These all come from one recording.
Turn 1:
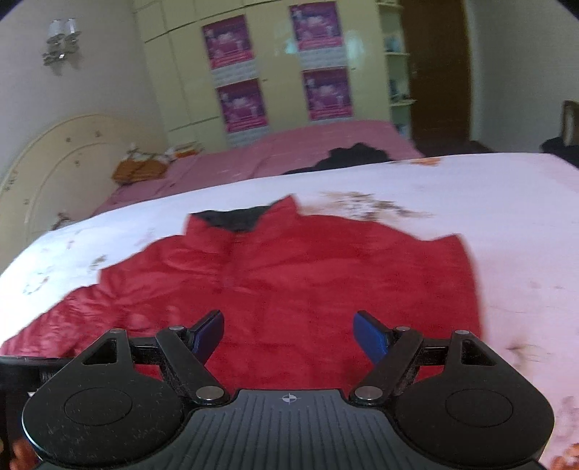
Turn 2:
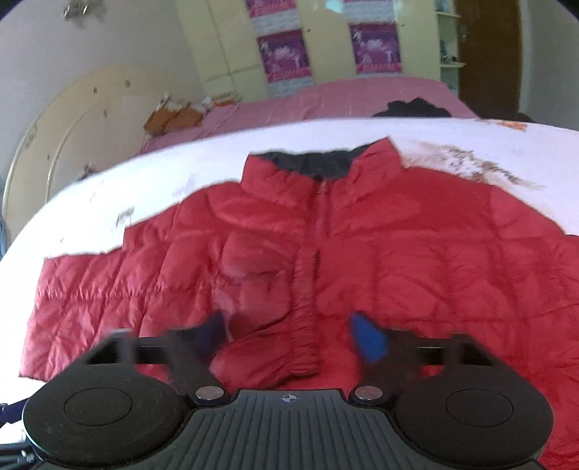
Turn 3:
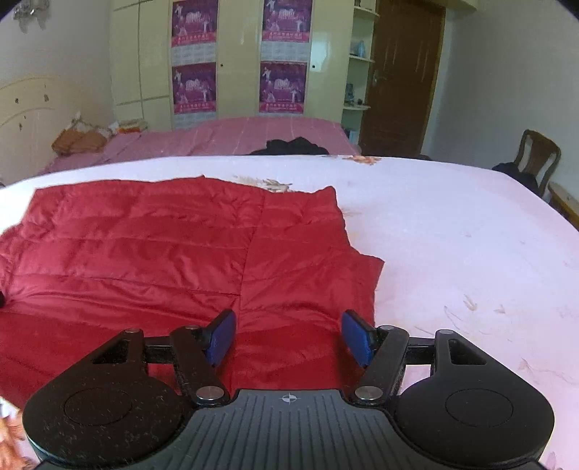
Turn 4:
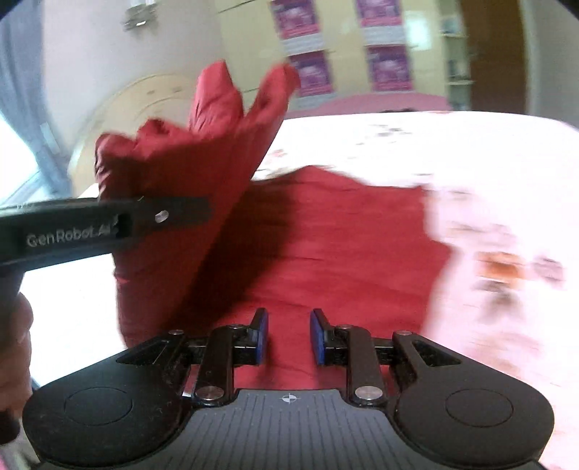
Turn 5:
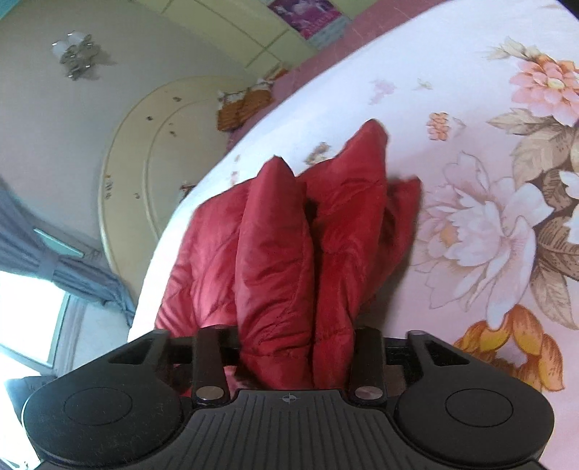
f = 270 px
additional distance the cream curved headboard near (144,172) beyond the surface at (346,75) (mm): 733
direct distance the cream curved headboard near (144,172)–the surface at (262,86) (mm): 947
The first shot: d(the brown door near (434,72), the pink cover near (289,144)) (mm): 2016
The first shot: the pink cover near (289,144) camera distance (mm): 1518
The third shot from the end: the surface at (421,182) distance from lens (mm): 440
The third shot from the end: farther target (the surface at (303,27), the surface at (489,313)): surface at (303,27)
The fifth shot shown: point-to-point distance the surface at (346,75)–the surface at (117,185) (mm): 1026
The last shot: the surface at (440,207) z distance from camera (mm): 158
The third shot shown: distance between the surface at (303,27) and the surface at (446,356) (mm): 2346
